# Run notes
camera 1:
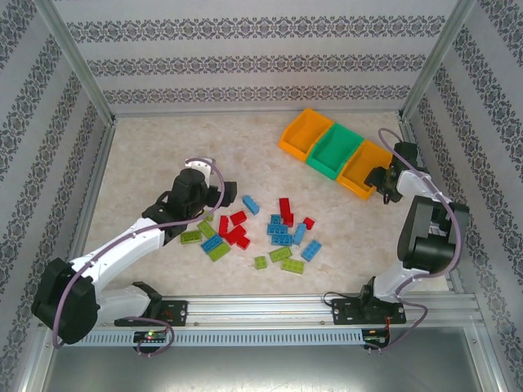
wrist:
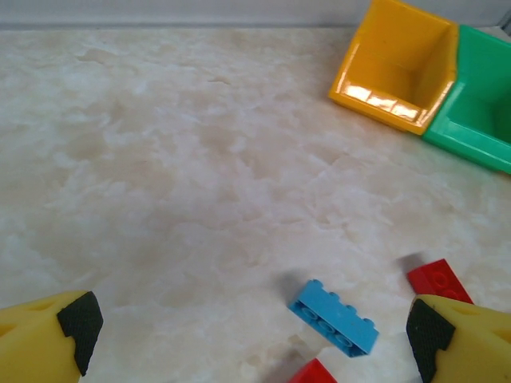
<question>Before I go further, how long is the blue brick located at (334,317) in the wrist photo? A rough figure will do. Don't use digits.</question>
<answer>sixty-four millimetres</answer>
